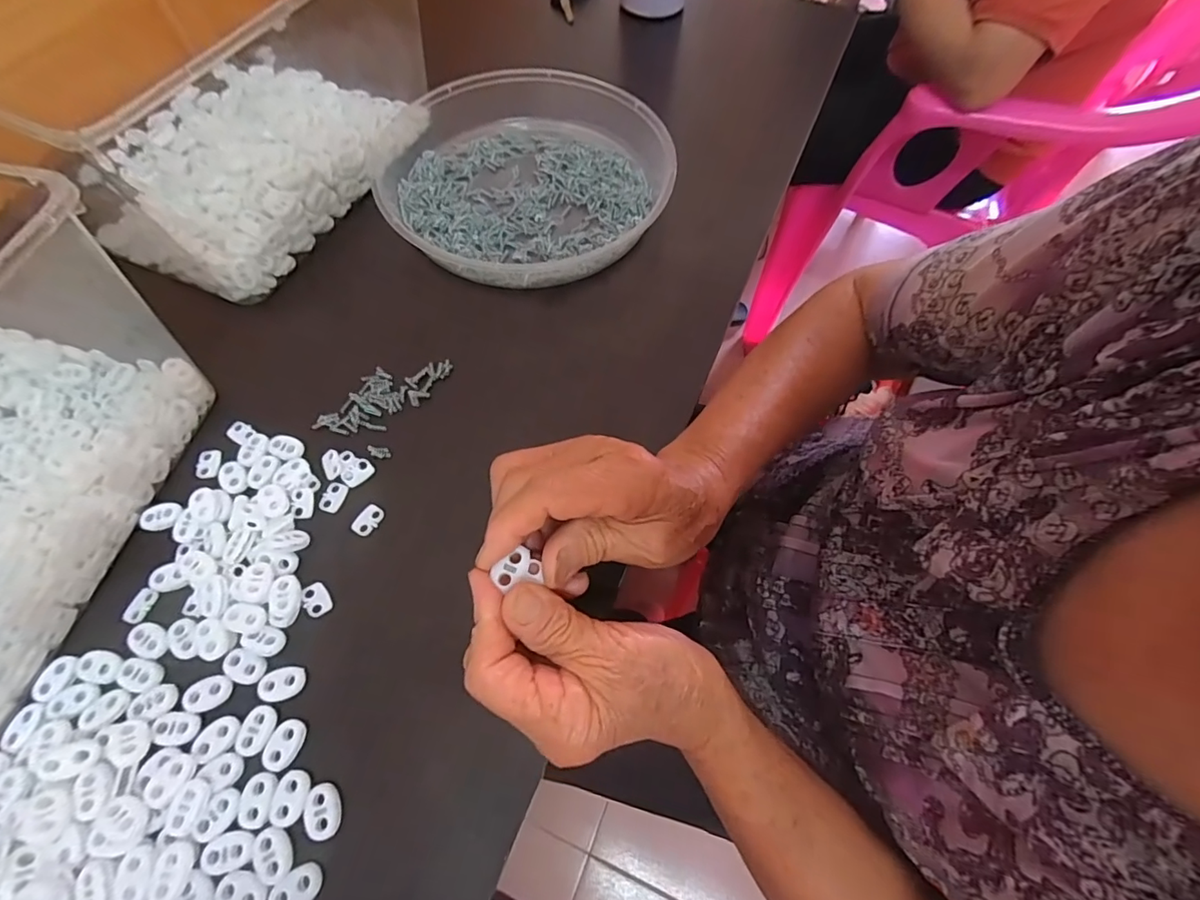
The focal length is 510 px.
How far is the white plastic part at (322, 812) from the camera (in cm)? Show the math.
Edge pixels: (322, 782), (322, 841)
True size: about 2.8 cm
Size in pixels = 841 - 782 = 59 px
Distance from the camera = focal length * true size / size in pixels = 510 * 2.8 / 59 = 24.2 cm
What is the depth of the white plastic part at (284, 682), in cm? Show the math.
Edge pixels: (256, 693), (306, 675)
True size: about 2.7 cm
Size in pixels = sqrt((306 - 256)^2 + (693 - 675)^2) = 53 px
Distance from the camera = focal length * true size / size in pixels = 510 * 2.7 / 53 = 26.0 cm
